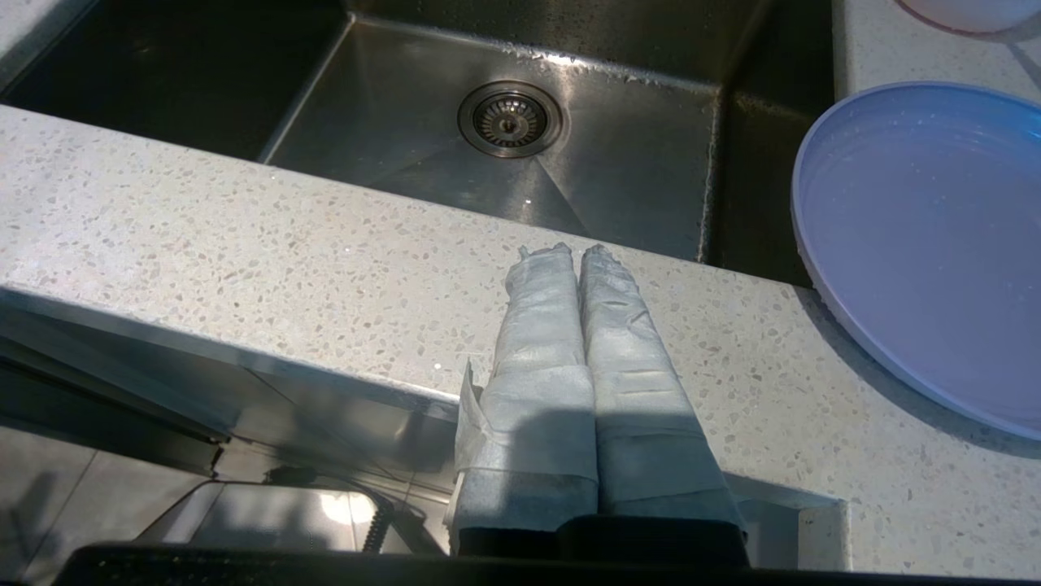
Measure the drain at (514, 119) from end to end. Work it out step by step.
True size ≈ 12.3 cm
Opposite edges: (458, 119), (560, 119)
Apparent size = 560 - 458 = 102 px
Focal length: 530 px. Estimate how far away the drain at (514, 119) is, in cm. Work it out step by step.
Depth = focal length · true size / apparent size = 530 · 12.3 / 102 = 63.9 cm
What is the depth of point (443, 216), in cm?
27.6
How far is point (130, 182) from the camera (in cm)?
27.8
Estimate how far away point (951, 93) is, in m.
0.290
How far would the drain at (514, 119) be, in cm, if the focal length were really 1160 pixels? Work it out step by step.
Depth = focal length · true size / apparent size = 1160 · 12.3 / 102 = 139.9 cm
